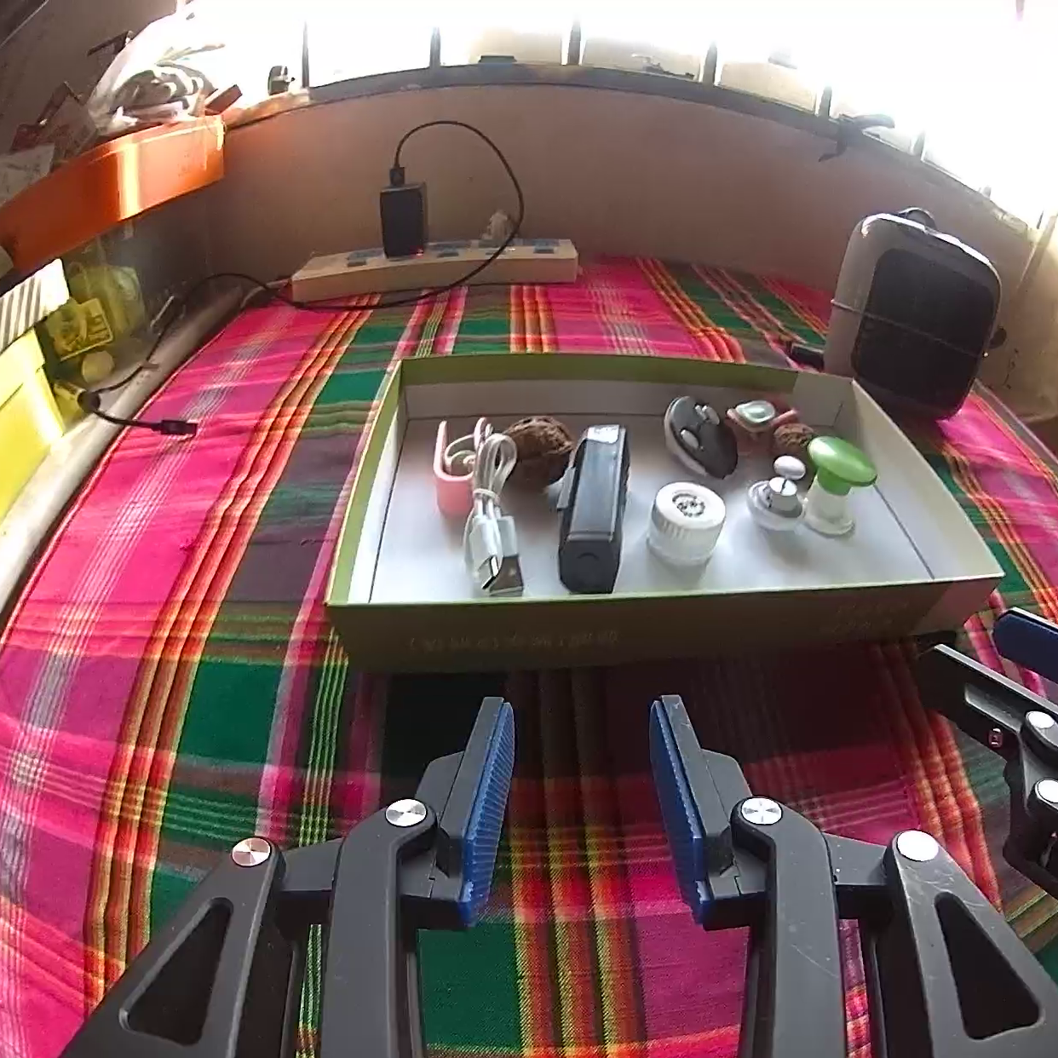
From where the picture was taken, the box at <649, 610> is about 6 inches away.
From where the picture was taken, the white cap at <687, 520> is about 7 inches away.
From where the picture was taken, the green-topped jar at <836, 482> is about 8 inches away.
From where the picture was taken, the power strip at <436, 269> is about 15 inches away.
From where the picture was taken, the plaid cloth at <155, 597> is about 7 inches away.
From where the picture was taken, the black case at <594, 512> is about 7 inches away.
